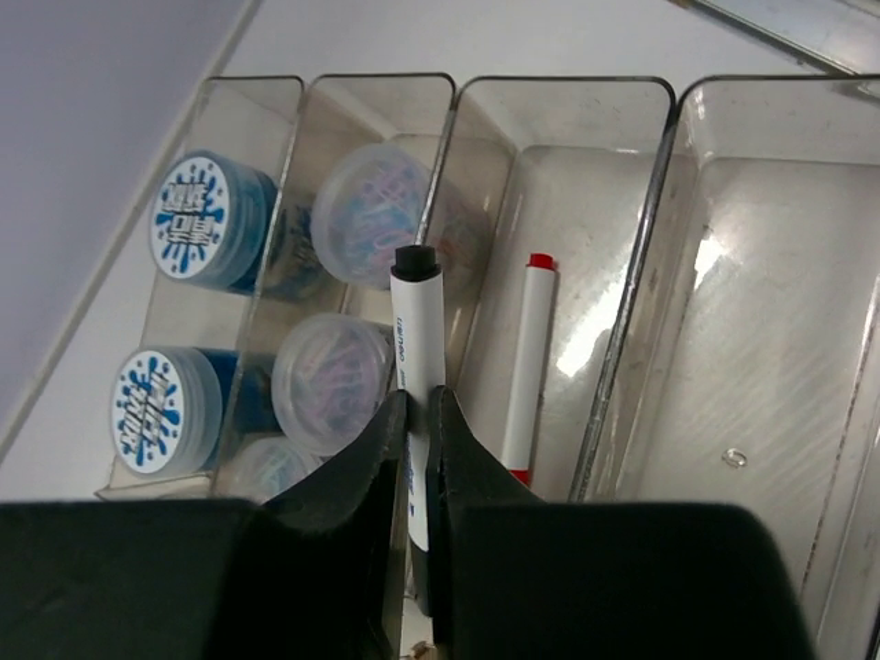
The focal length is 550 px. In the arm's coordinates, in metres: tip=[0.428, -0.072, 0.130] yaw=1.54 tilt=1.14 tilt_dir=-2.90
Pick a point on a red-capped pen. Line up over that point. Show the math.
Red-capped pen: pixel (527, 365)
Spot straight below the gripper: (423, 404)
Gap right in the image: about -0.009 m, after correcting for the viewing angle (in raw pixels, the point is right of the landing spot)
Gap up in the image: about 0.022 m
Image right, in the arm's axes = (cos(yaw), sin(yaw)) = (cos(1.54), sin(1.54)) = (0.031, 1.000)
Image up, in the arm's axes = (-sin(yaw), cos(yaw)) = (-1.000, 0.031)
Move = gap right * image right + gap up * image up = -0.009 * (0.031, 1.000) + 0.022 * (-1.000, 0.031) = (-0.022, -0.008) m
Goal = tip + move = (0.428, -0.072) + (-0.022, -0.008) = (0.406, -0.080) m
Length of the move = sqrt((-0.022)^2 + (-0.008)^2) = 0.023 m
Lined up before the move (within 0.02 m)? 0.023 >= 0.02, so no
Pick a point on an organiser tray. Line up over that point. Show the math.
Organiser tray: pixel (564, 85)
Spot straight below the gripper: (423, 404)
Gap right in the image: about 0.034 m
Gap up in the image: about 0.107 m
Image right, in the arm's axes = (cos(yaw), sin(yaw)) = (cos(1.54), sin(1.54)) = (0.031, 1.000)
Image up, in the arm's axes = (-sin(yaw), cos(yaw)) = (-1.000, 0.031)
Move = gap right * image right + gap up * image up = 0.034 * (0.031, 1.000) + 0.107 * (-1.000, 0.031) = (-0.106, 0.037) m
Goal = tip + move = (0.428, -0.072) + (-0.106, 0.037) = (0.322, -0.035) m
Length of the move = sqrt((-0.106)^2 + 0.037^2) = 0.112 m
Lined up before the move (within 0.02 m)? 0.112 >= 0.02, so no
